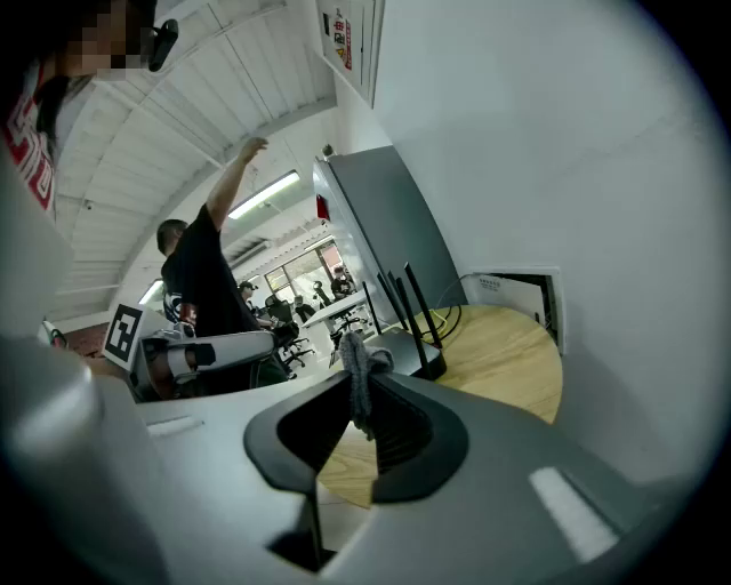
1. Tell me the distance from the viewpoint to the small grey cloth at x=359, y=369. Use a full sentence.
The z-distance from the camera to the small grey cloth at x=359, y=369 is 10.2 centimetres.
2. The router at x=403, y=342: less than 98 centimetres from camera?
yep
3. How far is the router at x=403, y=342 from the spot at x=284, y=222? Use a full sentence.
The segment joining the router at x=403, y=342 and the spot at x=284, y=222 has a length of 388.3 centimetres.
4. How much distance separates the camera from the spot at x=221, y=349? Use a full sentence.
From the lens, the spot at x=221, y=349 is about 12.9 centimetres away.
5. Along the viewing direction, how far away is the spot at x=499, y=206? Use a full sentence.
The spot at x=499, y=206 lies at roughly 30.3 centimetres from the camera.
